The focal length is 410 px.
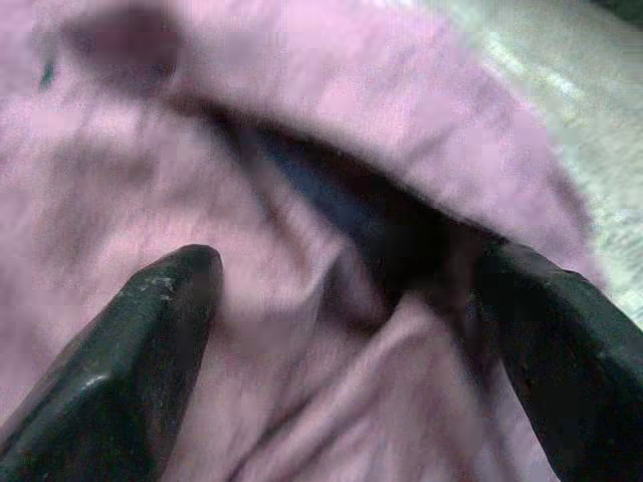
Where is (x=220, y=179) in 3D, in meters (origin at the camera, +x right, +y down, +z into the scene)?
(-0.027, -0.016, 0.104)

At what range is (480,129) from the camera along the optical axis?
101 millimetres

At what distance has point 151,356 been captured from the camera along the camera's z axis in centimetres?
6.4

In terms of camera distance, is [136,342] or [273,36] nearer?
[136,342]

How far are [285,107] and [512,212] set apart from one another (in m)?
0.059

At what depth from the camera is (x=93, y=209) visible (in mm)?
98

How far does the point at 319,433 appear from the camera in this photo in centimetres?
9.3

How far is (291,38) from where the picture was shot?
0.092m

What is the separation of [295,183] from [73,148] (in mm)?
54

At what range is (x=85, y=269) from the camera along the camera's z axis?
0.308ft

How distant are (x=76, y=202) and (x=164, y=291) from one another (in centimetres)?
4.3

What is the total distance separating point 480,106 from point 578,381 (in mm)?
69

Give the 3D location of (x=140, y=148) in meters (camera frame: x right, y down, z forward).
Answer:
(-0.046, -0.023, 0.102)

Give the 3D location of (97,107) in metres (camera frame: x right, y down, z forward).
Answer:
(-0.057, -0.034, 0.102)

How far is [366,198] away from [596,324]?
5.7cm

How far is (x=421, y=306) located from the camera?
0.108 meters

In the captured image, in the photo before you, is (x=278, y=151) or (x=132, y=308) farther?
(x=278, y=151)

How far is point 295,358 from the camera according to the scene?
96 millimetres

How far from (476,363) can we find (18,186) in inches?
4.60

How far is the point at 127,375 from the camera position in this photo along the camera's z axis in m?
0.058

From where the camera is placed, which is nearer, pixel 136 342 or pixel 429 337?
pixel 136 342
